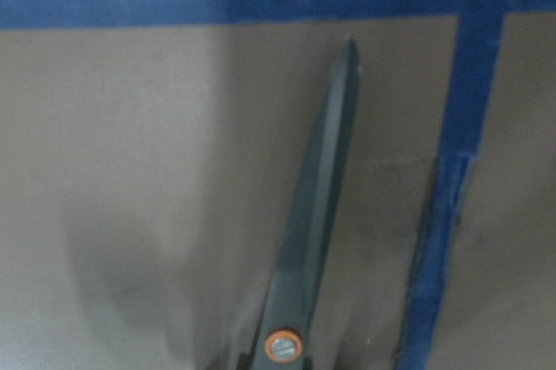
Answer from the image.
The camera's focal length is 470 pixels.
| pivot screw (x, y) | (285,348) |
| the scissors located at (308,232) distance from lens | 12 cm |
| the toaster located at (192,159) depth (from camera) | not in the image |
